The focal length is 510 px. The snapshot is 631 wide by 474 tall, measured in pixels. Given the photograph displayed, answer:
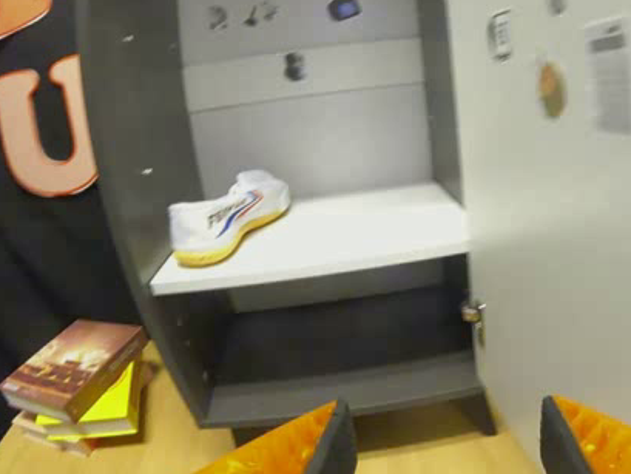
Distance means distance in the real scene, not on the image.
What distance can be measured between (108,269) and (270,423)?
0.638 metres

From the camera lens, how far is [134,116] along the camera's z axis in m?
0.512

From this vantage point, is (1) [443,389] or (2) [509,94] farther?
(1) [443,389]

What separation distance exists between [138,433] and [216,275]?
16.39 inches

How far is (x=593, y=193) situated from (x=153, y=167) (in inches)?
18.25

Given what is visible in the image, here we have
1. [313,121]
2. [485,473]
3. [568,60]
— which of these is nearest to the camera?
[568,60]

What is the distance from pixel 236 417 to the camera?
548 mm

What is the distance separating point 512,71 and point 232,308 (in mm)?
602

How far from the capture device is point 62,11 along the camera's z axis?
31.38 inches

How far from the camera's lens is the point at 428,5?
0.575 meters

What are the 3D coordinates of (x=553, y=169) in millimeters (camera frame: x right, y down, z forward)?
(146, -48, 285)

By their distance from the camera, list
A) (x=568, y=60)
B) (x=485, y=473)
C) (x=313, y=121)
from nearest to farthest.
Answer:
(x=568, y=60) < (x=485, y=473) < (x=313, y=121)

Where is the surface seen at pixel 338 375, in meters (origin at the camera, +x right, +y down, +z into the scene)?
(0.021, 0.192, 0.594)

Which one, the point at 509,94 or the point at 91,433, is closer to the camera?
the point at 509,94

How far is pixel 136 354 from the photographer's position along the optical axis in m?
0.808

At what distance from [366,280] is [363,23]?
0.443m

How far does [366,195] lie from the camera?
0.702 metres

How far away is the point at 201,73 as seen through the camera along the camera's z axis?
687 millimetres

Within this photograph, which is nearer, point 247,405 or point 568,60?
point 568,60

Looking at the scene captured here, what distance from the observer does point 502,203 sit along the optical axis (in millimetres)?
380

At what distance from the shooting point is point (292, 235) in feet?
1.903

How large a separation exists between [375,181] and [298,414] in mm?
396

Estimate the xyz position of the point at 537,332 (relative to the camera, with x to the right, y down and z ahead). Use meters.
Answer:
(0.168, 0.089, 0.360)
